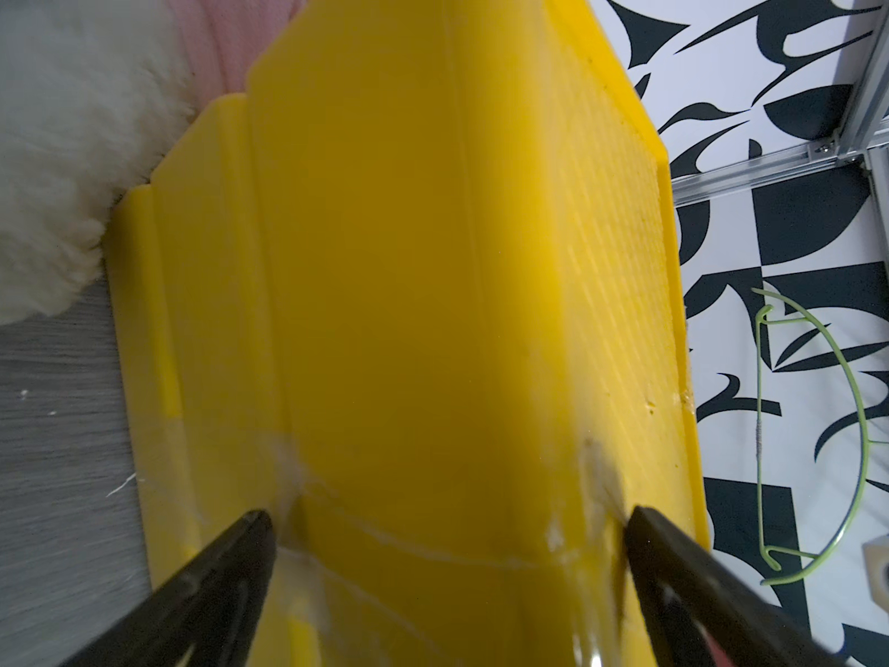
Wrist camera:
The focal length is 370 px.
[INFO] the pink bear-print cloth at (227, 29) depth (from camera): 164 mm
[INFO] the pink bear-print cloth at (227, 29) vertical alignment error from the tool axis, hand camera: up: 121 mm
